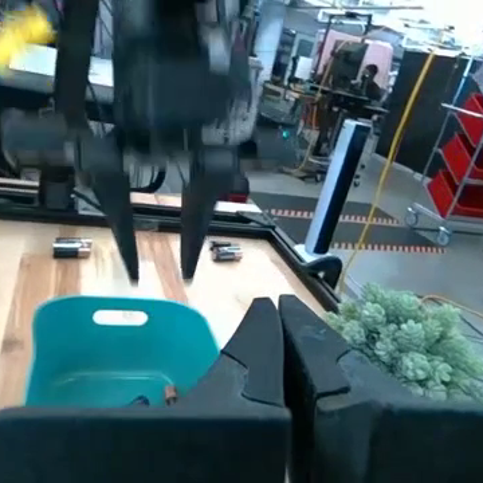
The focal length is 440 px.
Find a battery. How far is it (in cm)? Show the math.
Position in the image: (67, 247)
Opposite edges: (52, 248), (91, 248)
Apparent span = 91 - 52 = 39 px
Actual span ≈ 5.1 cm
Depth = focal length × actual span / apparent span = 440 × 5.1 / 39 = 57.5 cm
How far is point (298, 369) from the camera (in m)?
0.073
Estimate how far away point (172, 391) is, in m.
0.388
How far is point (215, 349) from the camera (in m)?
0.359
